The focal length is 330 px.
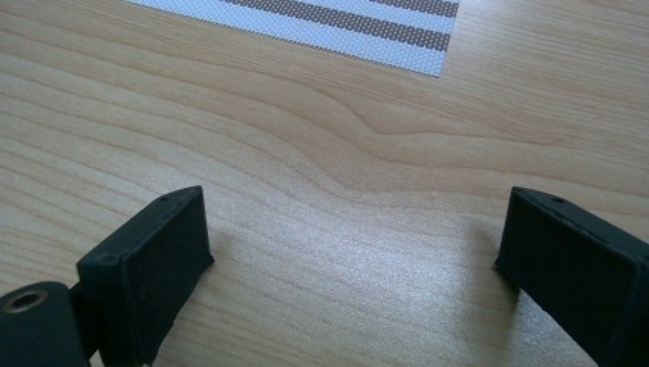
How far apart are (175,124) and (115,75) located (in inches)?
1.51

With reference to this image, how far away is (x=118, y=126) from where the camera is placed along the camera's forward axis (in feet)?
0.396

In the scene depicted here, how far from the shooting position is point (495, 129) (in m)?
0.119

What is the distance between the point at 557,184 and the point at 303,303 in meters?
0.091

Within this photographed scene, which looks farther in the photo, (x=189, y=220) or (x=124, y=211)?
(x=124, y=211)

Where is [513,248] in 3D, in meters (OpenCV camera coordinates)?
(0.048, 0.016, 0.083)

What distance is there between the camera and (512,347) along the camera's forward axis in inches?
3.43

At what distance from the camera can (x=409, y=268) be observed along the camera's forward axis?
0.097m

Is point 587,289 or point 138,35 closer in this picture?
point 587,289

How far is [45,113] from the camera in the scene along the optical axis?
124 millimetres

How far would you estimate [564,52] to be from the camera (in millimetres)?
137

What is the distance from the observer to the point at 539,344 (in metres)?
0.088

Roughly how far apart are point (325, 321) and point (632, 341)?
0.063 meters

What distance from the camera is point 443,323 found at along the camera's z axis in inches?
3.55

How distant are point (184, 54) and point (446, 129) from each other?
10.9cm

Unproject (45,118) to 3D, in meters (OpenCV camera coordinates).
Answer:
(-0.103, -0.025, 0.123)

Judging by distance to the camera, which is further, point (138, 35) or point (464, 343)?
point (138, 35)

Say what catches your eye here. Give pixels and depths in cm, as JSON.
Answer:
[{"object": "striped placemat", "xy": [345, 23], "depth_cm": 14.5}]
